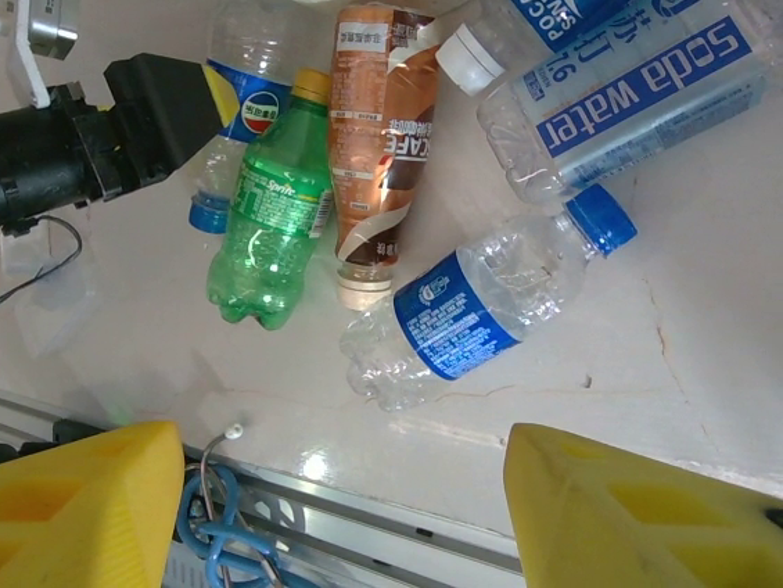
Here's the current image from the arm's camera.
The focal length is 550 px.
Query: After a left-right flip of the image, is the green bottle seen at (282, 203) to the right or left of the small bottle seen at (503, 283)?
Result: right
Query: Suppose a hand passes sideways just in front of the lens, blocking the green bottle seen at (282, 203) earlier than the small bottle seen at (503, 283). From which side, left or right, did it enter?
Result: left
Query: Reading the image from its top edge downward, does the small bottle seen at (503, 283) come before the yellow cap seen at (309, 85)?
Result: no
